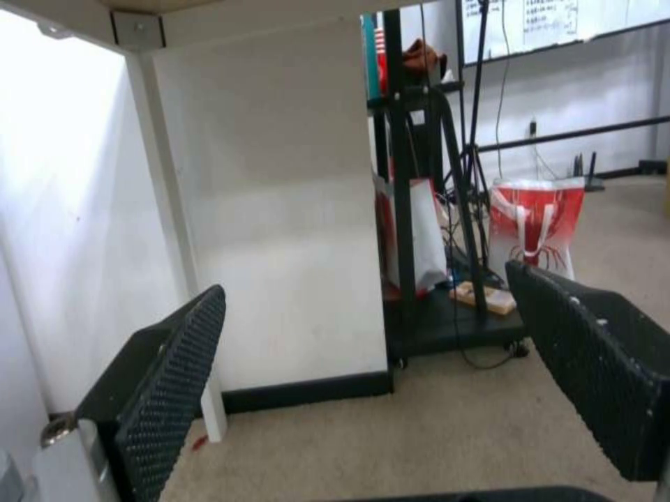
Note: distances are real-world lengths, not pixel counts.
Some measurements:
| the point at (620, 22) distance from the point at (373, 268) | 271.6 centimeters |
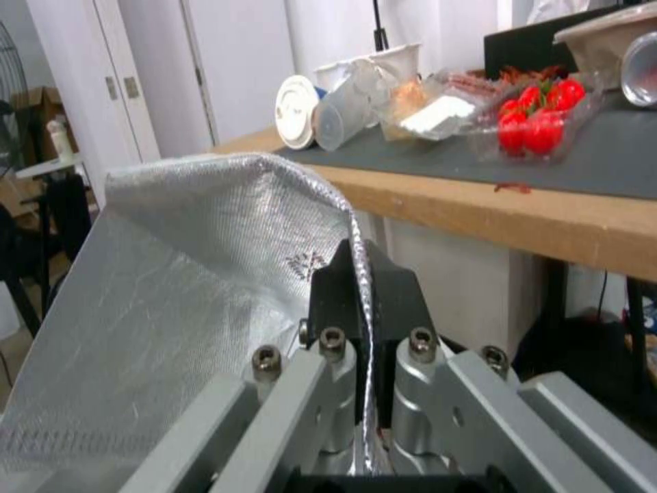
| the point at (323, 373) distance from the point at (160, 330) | 15.1 centimeters |
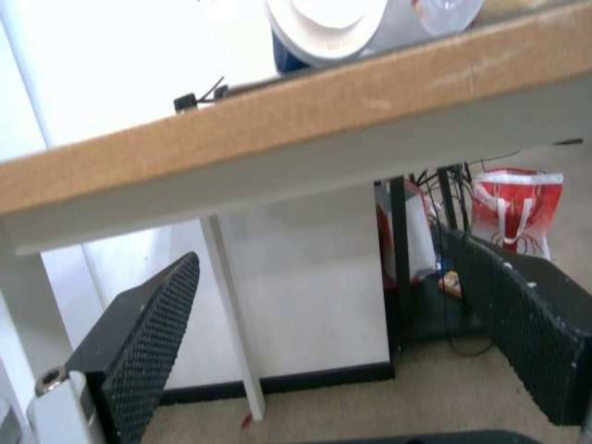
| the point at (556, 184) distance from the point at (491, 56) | 136.6 centimeters |
